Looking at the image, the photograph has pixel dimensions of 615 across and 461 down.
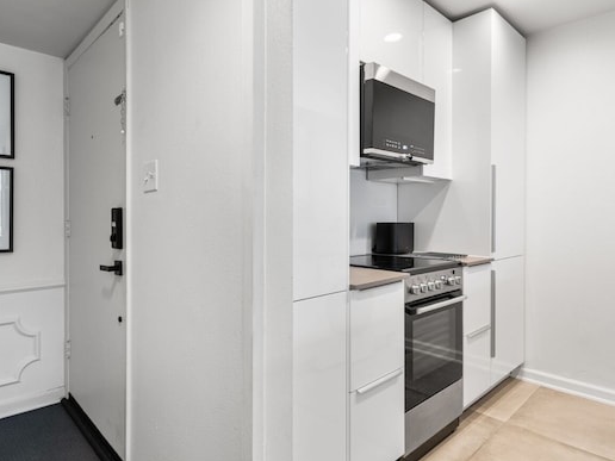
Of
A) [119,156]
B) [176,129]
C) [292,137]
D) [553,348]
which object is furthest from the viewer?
[553,348]

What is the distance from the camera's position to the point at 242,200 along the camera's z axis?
3.85ft

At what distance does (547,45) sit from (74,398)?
409cm

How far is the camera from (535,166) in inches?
115

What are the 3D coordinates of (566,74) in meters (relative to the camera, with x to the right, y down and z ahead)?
(1.80, -1.09, 2.79)

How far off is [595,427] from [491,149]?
1.72 metres

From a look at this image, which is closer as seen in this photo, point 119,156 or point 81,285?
point 119,156

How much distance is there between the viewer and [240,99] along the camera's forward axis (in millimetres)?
1174

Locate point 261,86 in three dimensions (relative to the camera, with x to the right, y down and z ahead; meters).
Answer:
(-0.14, -0.43, 1.13)

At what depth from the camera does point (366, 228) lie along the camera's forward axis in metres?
2.61

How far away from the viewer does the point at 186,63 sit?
1.40 meters

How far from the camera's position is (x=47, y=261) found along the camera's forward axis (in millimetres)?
2544

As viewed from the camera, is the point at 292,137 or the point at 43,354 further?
the point at 43,354

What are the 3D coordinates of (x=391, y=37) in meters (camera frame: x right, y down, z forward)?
(0.45, -1.05, 2.10)

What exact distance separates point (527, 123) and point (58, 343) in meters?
3.71

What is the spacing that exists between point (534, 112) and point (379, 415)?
2.46 metres

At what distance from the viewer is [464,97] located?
2596 mm

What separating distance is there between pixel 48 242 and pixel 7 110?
890 millimetres

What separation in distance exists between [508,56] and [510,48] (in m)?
0.09

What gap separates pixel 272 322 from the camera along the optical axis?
1.19m

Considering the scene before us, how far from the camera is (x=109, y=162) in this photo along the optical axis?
1993 mm

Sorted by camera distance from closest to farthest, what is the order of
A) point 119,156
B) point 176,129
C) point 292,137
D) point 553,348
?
point 292,137, point 176,129, point 119,156, point 553,348

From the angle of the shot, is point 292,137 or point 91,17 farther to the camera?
point 91,17
